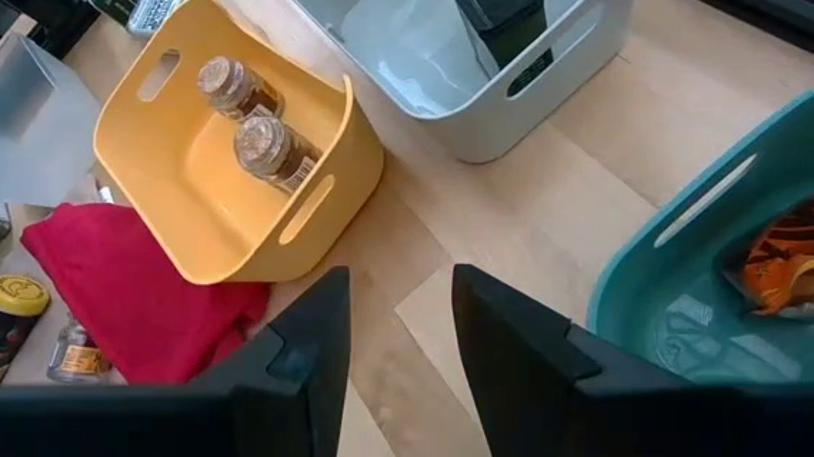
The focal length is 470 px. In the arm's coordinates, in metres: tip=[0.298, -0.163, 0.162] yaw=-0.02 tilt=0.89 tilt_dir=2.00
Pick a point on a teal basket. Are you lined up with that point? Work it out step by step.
Teal basket: at (669, 310)
Going straight down, the gripper lands at: (523, 353)
Error right in the image ≈ 0.069 m
Error up in the image ≈ 0.015 m
Image right, in the arm's axes = (cos(yaw), sin(yaw)) = (cos(-0.02), sin(-0.02)) = (1.000, -0.020)
Image up, in the arm's axes = (-sin(yaw), cos(yaw)) = (0.020, 1.000)
Move = error right × image right + error up × image up = 0.069 × (1.000, -0.020) + 0.015 × (0.020, 1.000) = (0.069, 0.014) m
Goal = tip + move = (0.298, -0.163) + (0.069, 0.014) = (0.367, -0.149) m
Distance to move = √(0.069² + 0.014²) = 0.070 m
Lined up (within 0.02 m)? 0.070 ≥ 0.02, so no
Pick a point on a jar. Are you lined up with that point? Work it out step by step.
Jar: at (276, 153)
Going straight down, the gripper lands at: (523, 353)
Error right in the image ≈ -0.123 m
Error up in the image ≈ 0.123 m
Image right, in the arm's axes = (cos(yaw), sin(yaw)) = (cos(-0.02), sin(-0.02)) = (1.000, -0.020)
Image up, in the arm's axes = (-sin(yaw), cos(yaw)) = (0.020, 1.000)
Move = error right × image right + error up × image up = -0.123 × (1.000, -0.020) + 0.123 × (0.020, 1.000) = (-0.121, 0.125) m
Goal = tip + move = (0.298, -0.163) + (-0.121, 0.125) = (0.177, -0.038) m
Distance to move = √((-0.121)² + 0.125²) = 0.174 m
Lined up (within 0.02 m)? 0.174 ≥ 0.02, so no
